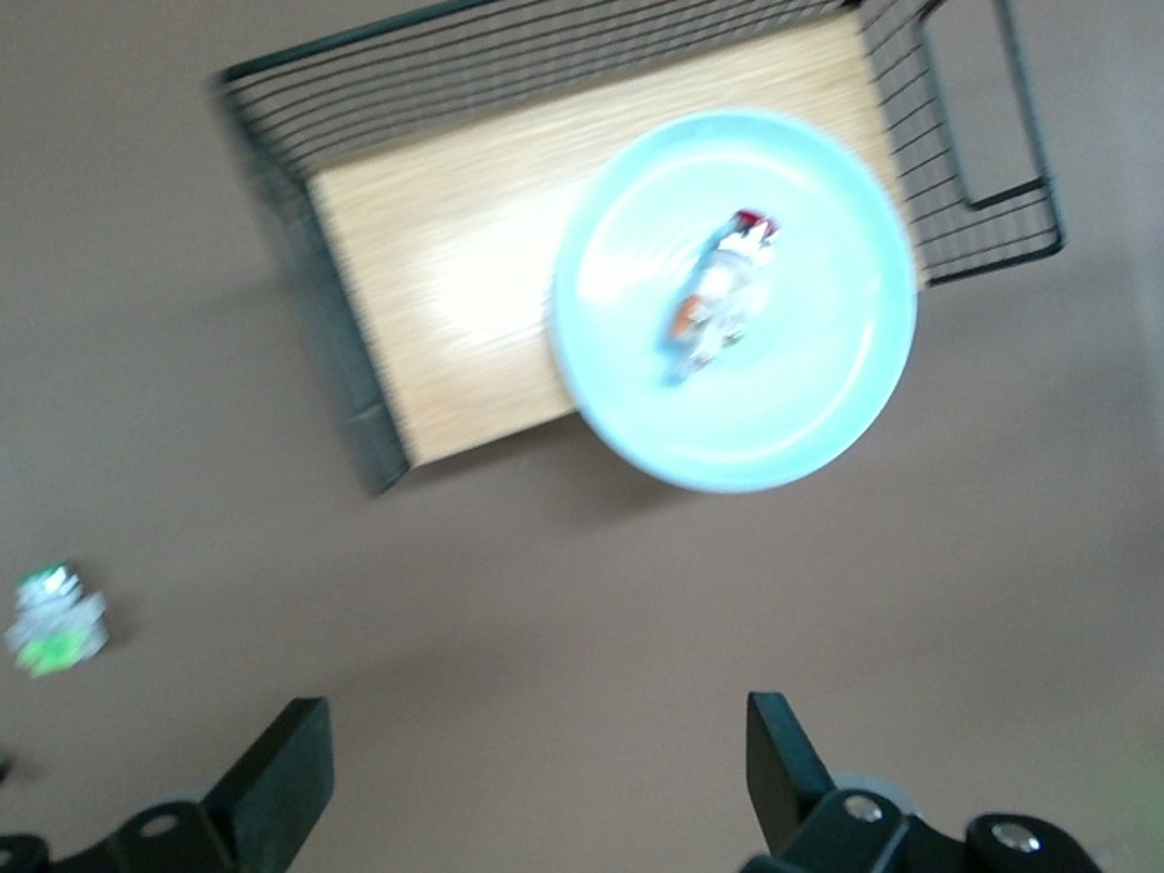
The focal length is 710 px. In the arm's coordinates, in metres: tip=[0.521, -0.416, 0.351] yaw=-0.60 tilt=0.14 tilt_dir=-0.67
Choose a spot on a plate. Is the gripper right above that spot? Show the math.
Plate: at (790, 395)
Going straight down, the gripper lands at: (507, 482)
Gap right in the image: about 0.147 m
Gap up in the image: about 0.065 m
Image right, in the arm's axes = (cos(yaw), sin(yaw)) = (cos(-0.60), sin(-0.60)) = (0.825, -0.565)
Image up, in the arm's axes = (-sin(yaw), cos(yaw)) = (0.565, 0.825)
Move = gap right * image right + gap up * image up = 0.147 * (0.825, -0.565) + 0.065 * (0.565, 0.825) = (0.158, -0.029) m
New position = tip + move = (0.521, -0.416) + (0.158, -0.029) = (0.679, -0.445) m
Length of the move = sqrt(0.158^2 + (-0.029)^2) = 0.161 m
Lined up (within 0.02 m)? 0.161 >= 0.02, so no
